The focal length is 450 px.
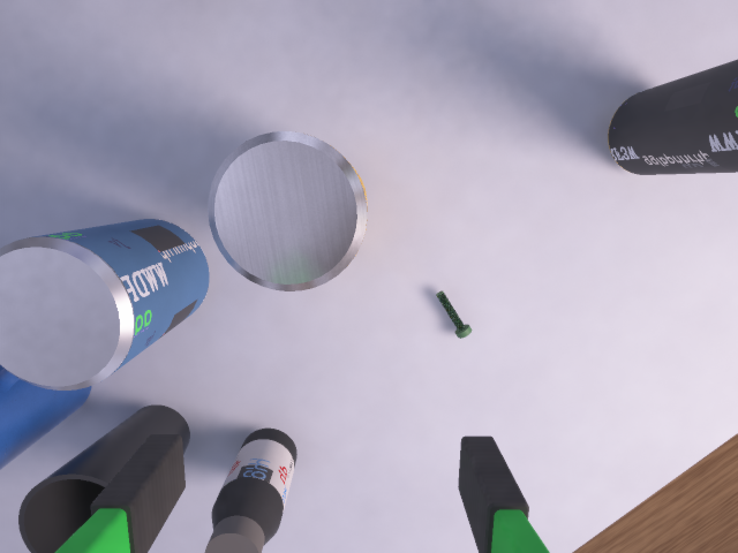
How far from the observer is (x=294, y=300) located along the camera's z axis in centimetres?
31.4

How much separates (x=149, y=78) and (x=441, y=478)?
1.143 feet

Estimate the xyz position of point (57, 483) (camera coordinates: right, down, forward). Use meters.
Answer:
(-0.182, 0.121, 0.260)

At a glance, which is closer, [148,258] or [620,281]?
[148,258]

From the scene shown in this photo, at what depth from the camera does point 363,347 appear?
12.65 inches

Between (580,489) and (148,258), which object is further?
(580,489)

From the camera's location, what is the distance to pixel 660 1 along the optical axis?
276 mm

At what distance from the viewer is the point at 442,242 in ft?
1.004

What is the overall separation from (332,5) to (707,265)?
306 mm

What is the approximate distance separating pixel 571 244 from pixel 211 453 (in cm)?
30.4

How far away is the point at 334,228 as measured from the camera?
182 mm

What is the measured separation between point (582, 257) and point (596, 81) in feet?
0.375

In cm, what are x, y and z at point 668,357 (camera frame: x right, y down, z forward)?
(21.8, 5.9, 32.4)

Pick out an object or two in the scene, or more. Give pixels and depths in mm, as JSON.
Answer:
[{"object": "can", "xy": [287, 211], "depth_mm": 180}, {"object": "bottle", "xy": [254, 493], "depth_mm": 267}, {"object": "mug", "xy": [31, 413], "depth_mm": 266}, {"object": "bolt", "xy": [454, 317], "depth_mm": 308}, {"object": "cup", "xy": [98, 464], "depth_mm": 247}]

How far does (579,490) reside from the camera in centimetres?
34.6

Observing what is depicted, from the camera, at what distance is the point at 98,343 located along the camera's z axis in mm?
204

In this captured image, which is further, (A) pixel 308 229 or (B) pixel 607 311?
(B) pixel 607 311

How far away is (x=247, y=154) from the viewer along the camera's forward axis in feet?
0.577
